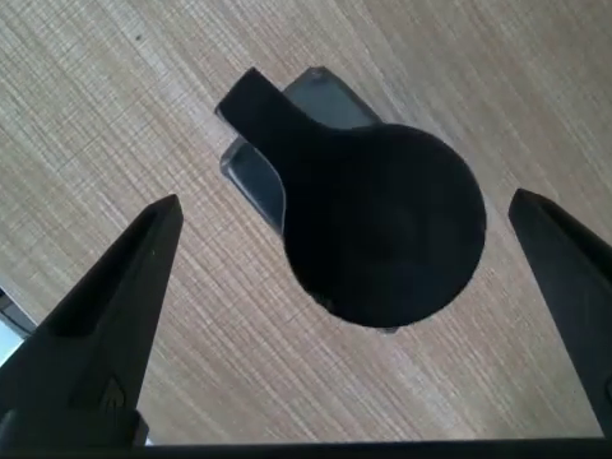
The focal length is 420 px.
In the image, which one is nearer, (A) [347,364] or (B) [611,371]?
(B) [611,371]

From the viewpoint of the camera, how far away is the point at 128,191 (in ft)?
0.648

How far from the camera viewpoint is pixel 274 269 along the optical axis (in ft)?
0.672

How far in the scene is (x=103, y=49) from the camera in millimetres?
189

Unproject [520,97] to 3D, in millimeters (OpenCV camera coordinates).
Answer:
(102, -63, 197)

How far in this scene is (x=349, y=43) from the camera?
191 millimetres

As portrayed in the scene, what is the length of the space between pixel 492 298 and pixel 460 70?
4.47 inches

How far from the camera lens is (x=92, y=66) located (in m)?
0.189

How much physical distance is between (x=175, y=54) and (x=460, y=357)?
8.04 inches

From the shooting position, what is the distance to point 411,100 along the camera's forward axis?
0.195 meters

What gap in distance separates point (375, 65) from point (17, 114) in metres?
0.167

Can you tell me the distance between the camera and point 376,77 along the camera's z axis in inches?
7.61

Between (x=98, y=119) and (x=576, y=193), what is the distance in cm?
23.3

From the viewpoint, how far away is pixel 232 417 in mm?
215

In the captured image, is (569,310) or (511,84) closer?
(569,310)

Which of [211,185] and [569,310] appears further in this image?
[211,185]

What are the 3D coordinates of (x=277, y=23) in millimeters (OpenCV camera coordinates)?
(-13, -94, 189)

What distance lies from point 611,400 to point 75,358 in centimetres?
9.9

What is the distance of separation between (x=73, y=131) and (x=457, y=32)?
0.184 metres

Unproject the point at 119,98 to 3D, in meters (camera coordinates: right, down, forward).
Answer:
(-0.086, -0.060, 0.192)

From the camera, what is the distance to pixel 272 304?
207mm
